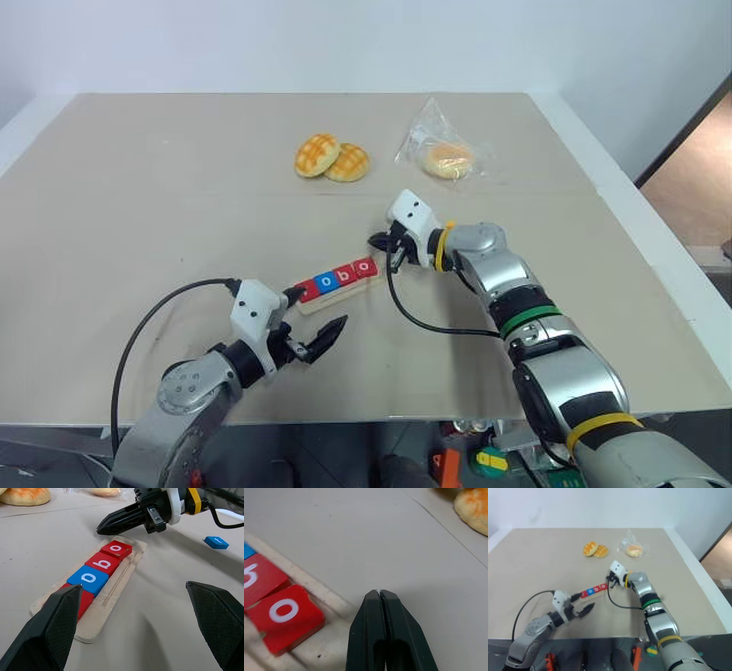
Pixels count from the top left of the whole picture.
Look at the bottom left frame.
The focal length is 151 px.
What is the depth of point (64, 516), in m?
0.300
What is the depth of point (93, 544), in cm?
23.6
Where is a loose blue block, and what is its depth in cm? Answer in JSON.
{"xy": [216, 542], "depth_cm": 28.8}
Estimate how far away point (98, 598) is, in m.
0.154
